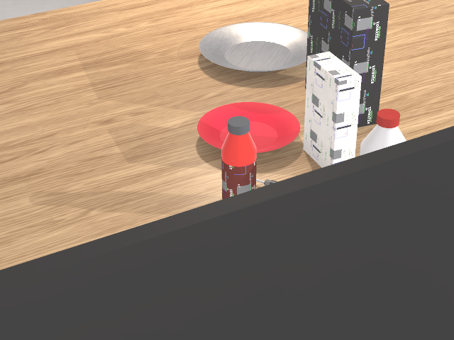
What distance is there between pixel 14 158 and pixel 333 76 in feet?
1.72

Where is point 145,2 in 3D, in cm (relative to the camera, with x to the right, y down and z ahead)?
(-18.5, -38.3, 187.9)

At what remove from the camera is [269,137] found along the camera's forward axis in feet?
4.45

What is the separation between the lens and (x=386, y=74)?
1.55m

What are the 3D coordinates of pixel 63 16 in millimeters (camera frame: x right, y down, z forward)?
(-360, -338, 1814)

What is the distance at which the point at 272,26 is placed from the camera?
5.583ft

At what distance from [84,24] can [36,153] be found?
52.9 centimetres

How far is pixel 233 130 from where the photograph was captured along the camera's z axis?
111.4 cm

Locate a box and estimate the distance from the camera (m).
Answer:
[352,43], 1.296 m

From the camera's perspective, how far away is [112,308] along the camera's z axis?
67.9cm

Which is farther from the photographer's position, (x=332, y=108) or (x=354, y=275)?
(x=332, y=108)

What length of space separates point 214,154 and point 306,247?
58.0 cm

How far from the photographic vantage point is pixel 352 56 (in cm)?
130.9

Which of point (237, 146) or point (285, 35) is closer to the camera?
point (237, 146)

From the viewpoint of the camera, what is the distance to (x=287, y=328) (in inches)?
31.62

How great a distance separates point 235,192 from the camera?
1.16 metres

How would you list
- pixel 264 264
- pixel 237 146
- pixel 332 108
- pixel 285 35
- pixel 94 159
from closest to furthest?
pixel 264 264 → pixel 237 146 → pixel 332 108 → pixel 94 159 → pixel 285 35

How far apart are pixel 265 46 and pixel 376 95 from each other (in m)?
0.36
